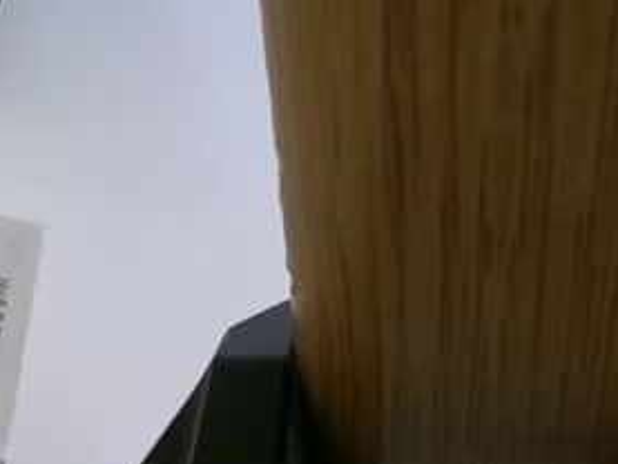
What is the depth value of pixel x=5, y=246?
57.5 centimeters

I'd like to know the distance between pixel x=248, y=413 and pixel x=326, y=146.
2.4 centimeters

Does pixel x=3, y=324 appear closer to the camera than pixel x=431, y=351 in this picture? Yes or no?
no

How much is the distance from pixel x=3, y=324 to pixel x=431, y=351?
51.2 centimeters

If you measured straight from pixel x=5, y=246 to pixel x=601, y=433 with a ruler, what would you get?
55.3 centimeters

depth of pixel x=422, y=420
6.8 centimeters

